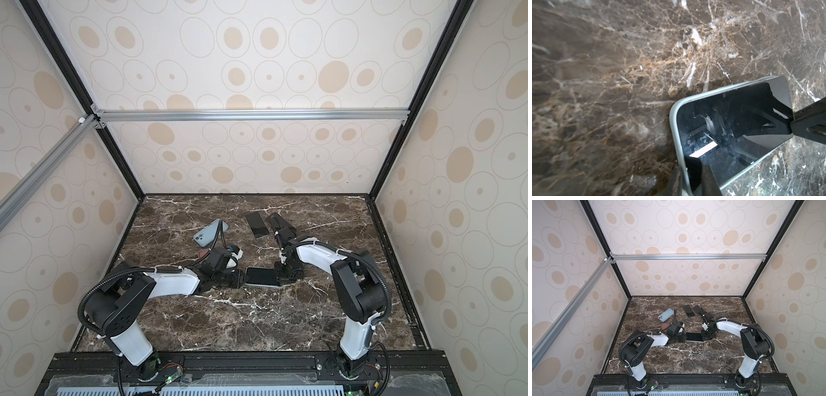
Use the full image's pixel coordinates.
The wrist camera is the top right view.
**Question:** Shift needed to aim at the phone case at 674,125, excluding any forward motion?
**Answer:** 11 mm to the left; 33 mm up.

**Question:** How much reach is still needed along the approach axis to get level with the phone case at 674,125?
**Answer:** 12 mm.

